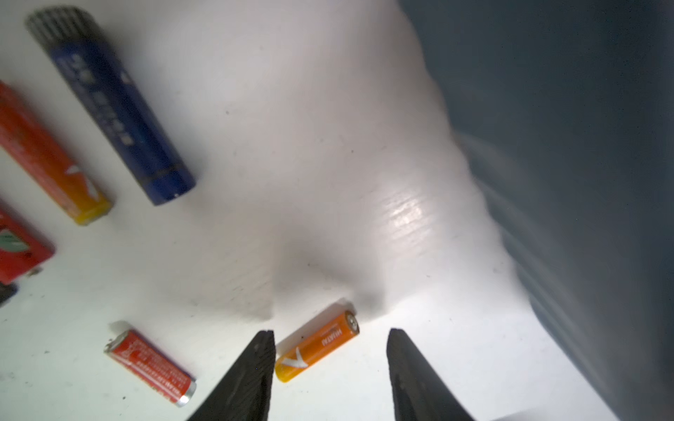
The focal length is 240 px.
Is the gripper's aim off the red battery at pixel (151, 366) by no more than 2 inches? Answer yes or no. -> no
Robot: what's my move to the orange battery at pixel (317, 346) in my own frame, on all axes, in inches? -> left: 0.3 inches, down: 0.3 inches, forward: 0.2 inches
